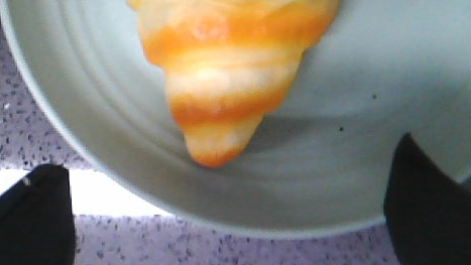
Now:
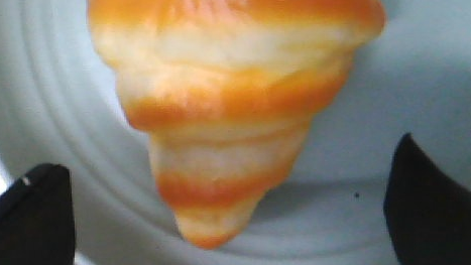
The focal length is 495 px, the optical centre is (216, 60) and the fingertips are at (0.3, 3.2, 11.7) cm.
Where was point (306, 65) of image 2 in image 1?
out of view
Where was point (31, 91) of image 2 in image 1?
[62, 37]
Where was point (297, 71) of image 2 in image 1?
[290, 2]
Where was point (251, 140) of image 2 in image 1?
[251, 65]
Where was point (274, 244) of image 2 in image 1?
[270, 168]
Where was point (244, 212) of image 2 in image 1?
[245, 132]
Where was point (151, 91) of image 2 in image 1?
[169, 21]
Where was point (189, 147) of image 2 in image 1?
[199, 71]
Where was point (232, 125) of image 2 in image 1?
[235, 49]
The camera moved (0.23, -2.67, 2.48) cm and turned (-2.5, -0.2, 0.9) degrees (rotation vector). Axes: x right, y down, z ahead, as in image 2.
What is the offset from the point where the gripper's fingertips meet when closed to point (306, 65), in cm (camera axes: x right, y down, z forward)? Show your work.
Same point in image 1: out of view, so can't triangulate
Depth by eye ≈ 12.4 cm
Right of the camera = (x − centre x) × depth / focal length = (306 − 216) × 12.4 / 495 = 2.3 cm
Down from the camera = (y − centre y) × depth / focal length = (65 − 60) × 12.4 / 495 = 0.1 cm
Offset = (right, down, depth) − fingertips = (2.3, 0.1, 12.4) − (0.3, 3.2, 11.7) = (2.0, -3.1, 0.7) cm
Between the fingers? no
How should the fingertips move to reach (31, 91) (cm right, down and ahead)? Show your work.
Same point in image 1: (62, 37)
Lens distortion: small
Without the rotation = (62, 37) rotated by (2.5, 0.2, -0.9) degrees = (63, 18)
Disparity in y = 18 − 91 = -73 px
Pixels from centre = 18 − 60 = -42 px
Depth = (focal length × move down − pixels from centre × move ahead) / disparity = (495 × (-2.67) − (-42) × 2.48) / (-73) = (-1321.65 − (-104.16)) / (-73) = -1217.49 / (-73) = 16.7 cm
Right of the camera = (x − centre x) × depth / focal length = (31 − 216) × 16.7 / 495 = -6.2 cm
Down from the camera = (y − centre y) × depth / focal length = (91 − 60) × 16.7 / 495 = 1.0 cm
Offset = (right, down, depth) − fingertips = (-6.2, 1.0, 16.7) − (0.3, 3.2, 11.7) = (-6.5, -2.2, 5.0) cm
Between the fingers? no
